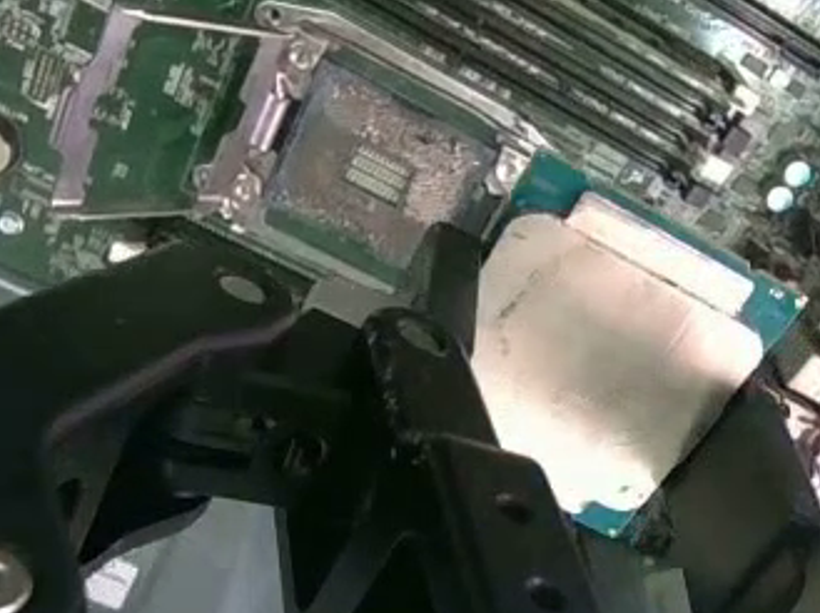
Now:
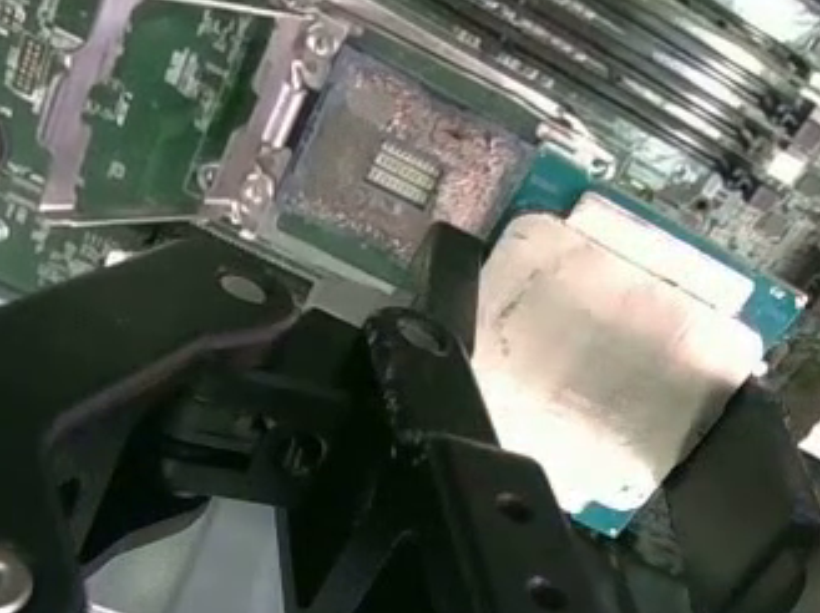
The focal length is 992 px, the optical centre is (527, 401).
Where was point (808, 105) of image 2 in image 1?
[737, 114]
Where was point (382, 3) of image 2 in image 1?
[356, 22]
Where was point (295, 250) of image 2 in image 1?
[280, 242]
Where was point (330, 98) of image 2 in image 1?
[310, 107]
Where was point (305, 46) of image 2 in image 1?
[288, 60]
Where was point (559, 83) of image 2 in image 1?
[515, 93]
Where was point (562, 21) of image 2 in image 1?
[516, 38]
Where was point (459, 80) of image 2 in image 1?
[426, 92]
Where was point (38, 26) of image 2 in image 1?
[52, 41]
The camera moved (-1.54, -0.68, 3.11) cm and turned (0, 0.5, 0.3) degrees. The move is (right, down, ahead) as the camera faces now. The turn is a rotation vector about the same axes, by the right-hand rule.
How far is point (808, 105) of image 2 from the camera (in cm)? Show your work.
Match in image 1: (737, 114)
Lens distortion: small
Corrected for the turn = (737, 114) rotated by (0, -0.5, -0.3) degrees = (726, 113)
Shift in x = 726 - 808 = -82 px
Pixels from centre = 726 - 527 = 199 px
Depth = (focal length · move right - pixels from centre · move ahead) / shift = (992 · (-1.54) - 199 · 3.11) / (-82) = (-1527.68 - 618.89) / (-82) = -2146.57 / (-82) = 26.2 cm
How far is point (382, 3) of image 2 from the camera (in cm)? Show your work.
Match in image 1: (356, 22)
Lens distortion: small
Corrected for the turn = (356, 22) rotated by (0, -0.5, -0.3) degrees = (345, 22)
Shift in x = 345 - 382 = -37 px
Pixels from centre = 345 - 527 = -182 px
Depth = (focal length · move right - pixels from centre · move ahead) / shift = (992 · (-1.54) - (-182) · 3.11) / (-37) = (-1527.68 - (-566.02)) / (-37) = -961.66 / (-37) = 26.0 cm
